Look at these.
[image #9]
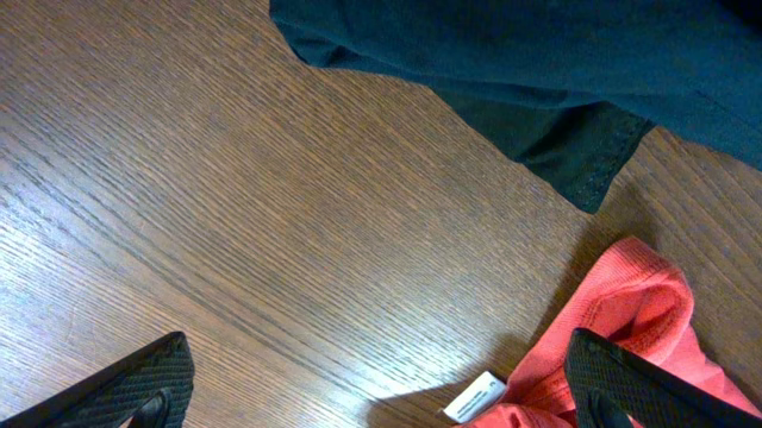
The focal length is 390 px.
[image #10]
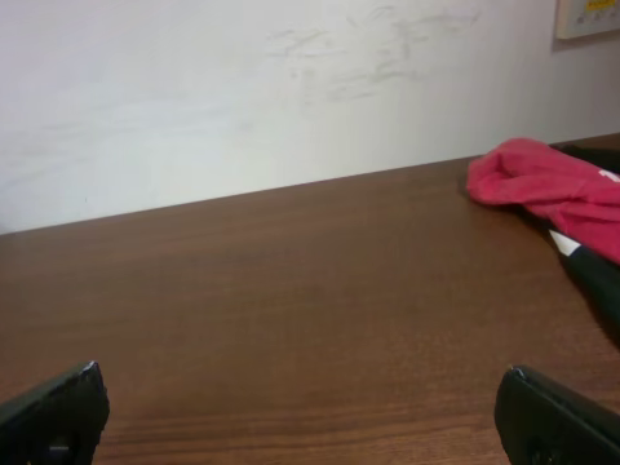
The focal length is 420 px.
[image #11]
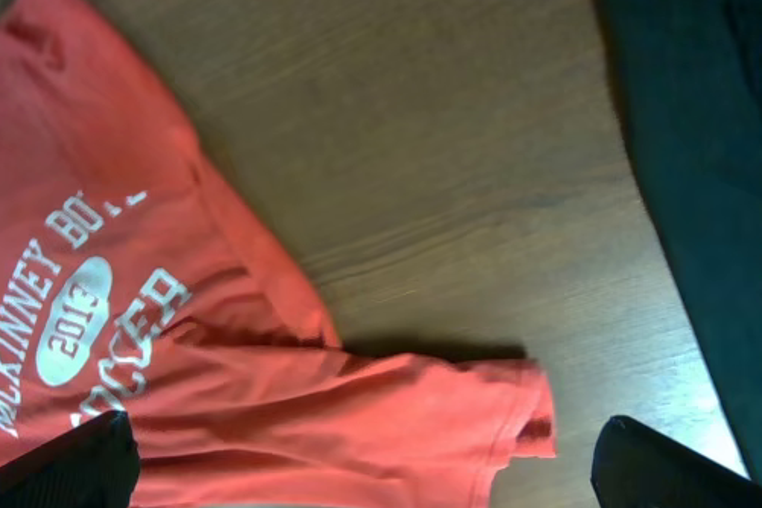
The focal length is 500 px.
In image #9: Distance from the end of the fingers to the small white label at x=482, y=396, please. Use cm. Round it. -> My estimate: 14cm.
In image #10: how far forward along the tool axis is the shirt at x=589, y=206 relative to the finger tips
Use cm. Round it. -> 28cm in the pointing direction.
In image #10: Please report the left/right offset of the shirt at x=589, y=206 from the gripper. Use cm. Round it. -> 26cm to the right, roughly.
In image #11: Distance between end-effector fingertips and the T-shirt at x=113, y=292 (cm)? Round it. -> Around 41cm, I'd say.
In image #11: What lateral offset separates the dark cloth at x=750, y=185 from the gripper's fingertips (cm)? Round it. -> Looks like 28cm to the right.
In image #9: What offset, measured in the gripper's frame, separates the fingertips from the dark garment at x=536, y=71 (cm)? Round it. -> 4cm to the right, 6cm up and 4cm forward, gripper frame.
